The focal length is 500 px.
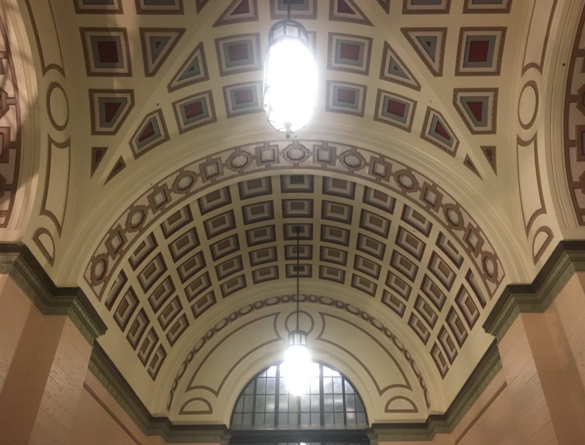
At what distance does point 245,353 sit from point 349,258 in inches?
146

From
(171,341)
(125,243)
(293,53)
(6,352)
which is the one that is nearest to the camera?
(293,53)

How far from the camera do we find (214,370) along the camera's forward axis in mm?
12391

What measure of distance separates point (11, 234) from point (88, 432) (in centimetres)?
359

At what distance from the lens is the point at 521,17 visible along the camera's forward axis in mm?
6641

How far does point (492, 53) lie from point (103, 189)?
6.02 m

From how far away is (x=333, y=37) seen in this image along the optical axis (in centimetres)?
725

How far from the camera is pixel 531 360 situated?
6.41m

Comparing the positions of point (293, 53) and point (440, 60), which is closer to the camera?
point (293, 53)

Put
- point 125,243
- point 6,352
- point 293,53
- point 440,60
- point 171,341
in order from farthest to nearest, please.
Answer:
point 171,341 > point 125,243 > point 440,60 > point 6,352 > point 293,53

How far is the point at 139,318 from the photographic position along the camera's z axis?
393 inches

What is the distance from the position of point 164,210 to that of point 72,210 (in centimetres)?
169

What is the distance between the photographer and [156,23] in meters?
6.75

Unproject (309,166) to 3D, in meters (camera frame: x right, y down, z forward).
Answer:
(0.32, -1.02, 9.14)

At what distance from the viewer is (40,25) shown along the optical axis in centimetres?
627

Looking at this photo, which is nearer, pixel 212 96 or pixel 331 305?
pixel 212 96

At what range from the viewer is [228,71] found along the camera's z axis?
7.59 m

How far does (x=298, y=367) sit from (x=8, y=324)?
494 cm

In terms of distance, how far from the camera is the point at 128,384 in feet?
31.2

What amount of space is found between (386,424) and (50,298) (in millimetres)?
7996

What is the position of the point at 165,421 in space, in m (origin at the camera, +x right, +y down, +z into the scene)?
(-2.79, 4.36, 11.02)

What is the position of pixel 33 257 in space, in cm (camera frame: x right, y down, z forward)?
(-330, 45, 640)

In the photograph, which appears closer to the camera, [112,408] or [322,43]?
[322,43]
